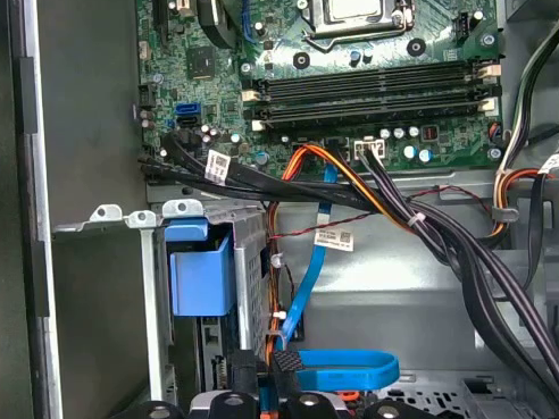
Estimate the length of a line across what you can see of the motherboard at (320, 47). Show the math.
Physical span ≈ 24.7 cm
Opposite edges: (139, 47), (501, 47)
Span in the image = 501 − 139 = 362 px
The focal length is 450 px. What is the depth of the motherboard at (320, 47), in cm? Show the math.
Distance = focal length × physical span ÷ span in the image = 450 × 24.7 ÷ 362 = 30.7 cm
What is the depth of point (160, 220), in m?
0.187
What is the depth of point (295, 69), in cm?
31.3
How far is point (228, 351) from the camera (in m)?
0.192
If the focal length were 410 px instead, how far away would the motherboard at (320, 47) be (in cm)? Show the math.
Distance = focal length × physical span ÷ span in the image = 410 × 24.7 ÷ 362 = 28.0 cm
